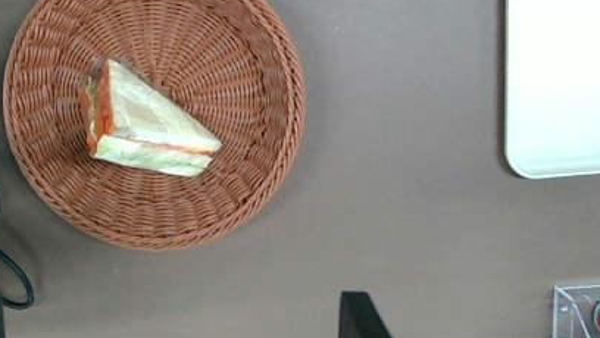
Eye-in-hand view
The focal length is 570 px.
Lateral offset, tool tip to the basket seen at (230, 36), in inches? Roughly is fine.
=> right 1 inch
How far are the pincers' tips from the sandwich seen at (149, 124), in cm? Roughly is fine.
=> 35 centimetres
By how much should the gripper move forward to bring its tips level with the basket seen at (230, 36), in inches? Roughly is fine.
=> 17 inches
